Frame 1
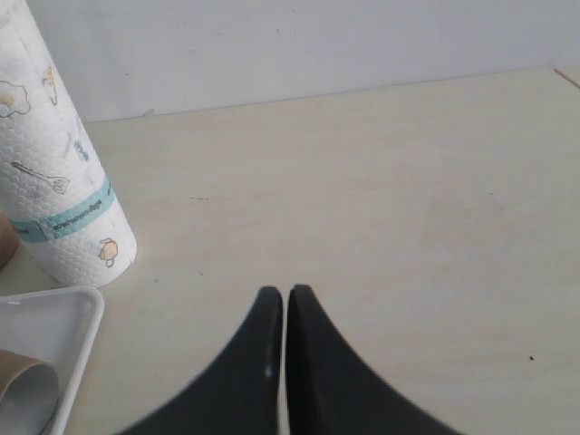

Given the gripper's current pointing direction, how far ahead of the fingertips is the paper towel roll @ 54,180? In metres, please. 0.217
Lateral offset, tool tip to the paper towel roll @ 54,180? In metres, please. left 0.170
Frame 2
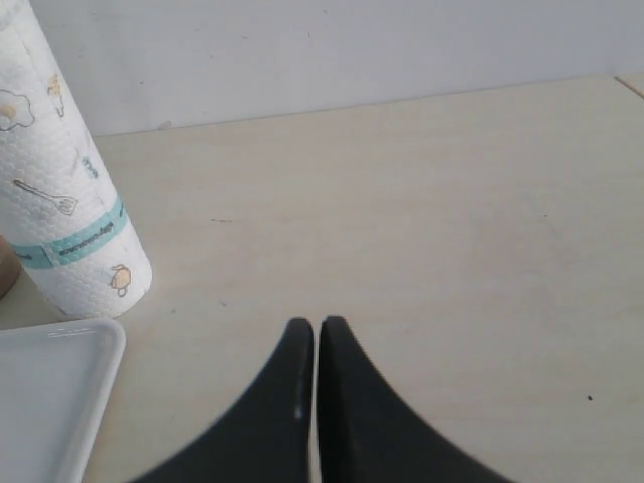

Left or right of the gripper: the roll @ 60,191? left
